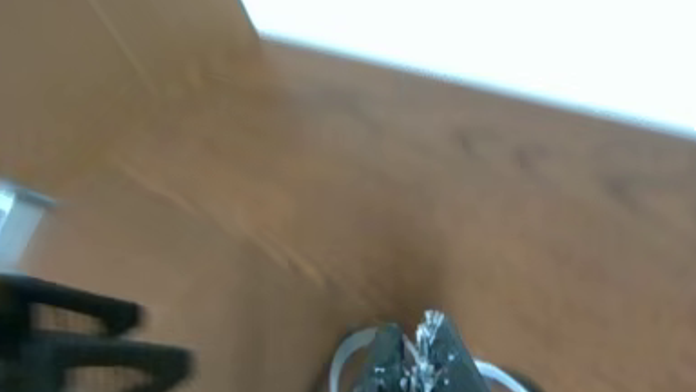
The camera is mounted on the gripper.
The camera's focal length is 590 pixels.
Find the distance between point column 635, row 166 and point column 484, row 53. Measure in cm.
Somewhere around 23.6cm.
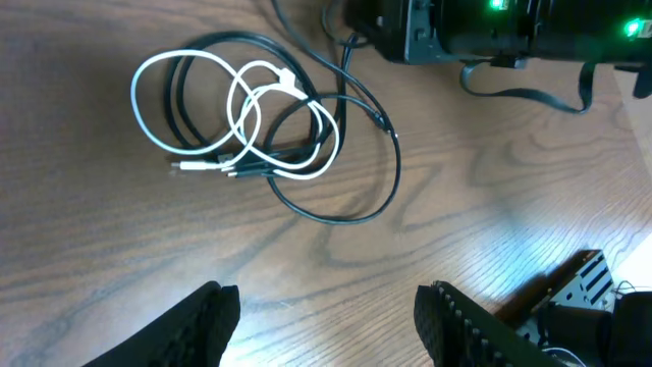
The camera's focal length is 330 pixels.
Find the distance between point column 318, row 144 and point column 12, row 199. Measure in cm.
Somewhere around 22.5cm.
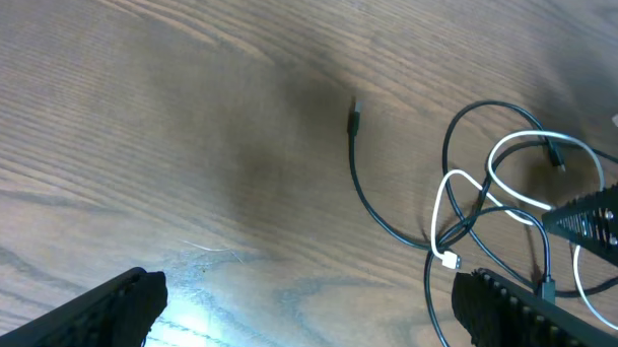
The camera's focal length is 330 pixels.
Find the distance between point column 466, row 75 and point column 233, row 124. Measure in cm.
Somewhere around 27.3cm.
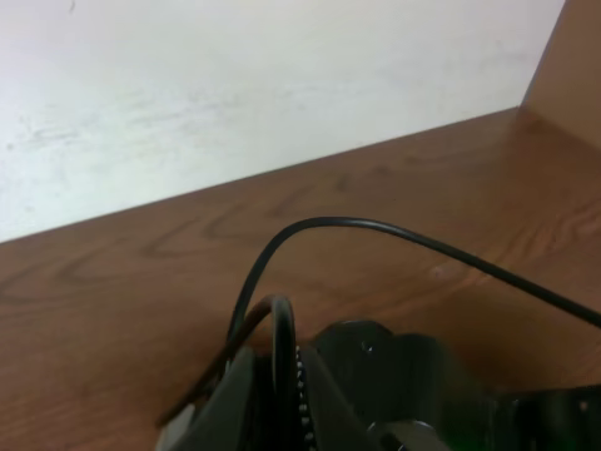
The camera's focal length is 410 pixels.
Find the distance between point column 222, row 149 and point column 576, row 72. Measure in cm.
Somewhere around 73.7cm.
